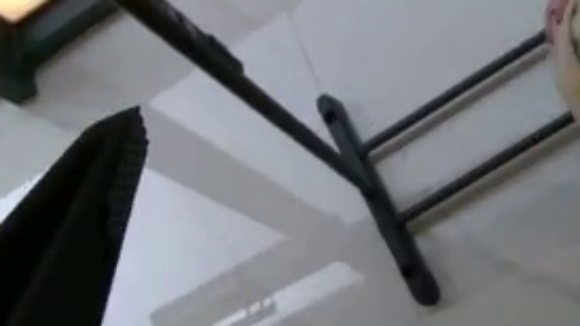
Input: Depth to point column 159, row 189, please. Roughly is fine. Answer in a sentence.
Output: It's roughly 109 cm from the lens.
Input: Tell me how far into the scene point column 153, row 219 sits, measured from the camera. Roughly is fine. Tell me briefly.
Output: 107 cm from the camera.
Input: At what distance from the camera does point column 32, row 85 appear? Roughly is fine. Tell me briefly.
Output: Maybe 122 cm.
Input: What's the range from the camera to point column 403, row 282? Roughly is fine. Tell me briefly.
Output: Depth: 93 cm.
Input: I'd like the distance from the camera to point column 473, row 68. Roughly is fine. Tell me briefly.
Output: Approximately 94 cm.
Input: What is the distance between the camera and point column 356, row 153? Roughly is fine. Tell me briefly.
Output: Close to 97 cm.
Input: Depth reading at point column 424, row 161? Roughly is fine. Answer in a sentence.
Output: I'd say 96 cm.
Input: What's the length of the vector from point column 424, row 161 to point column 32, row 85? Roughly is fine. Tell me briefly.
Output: Roughly 70 cm in a straight line.
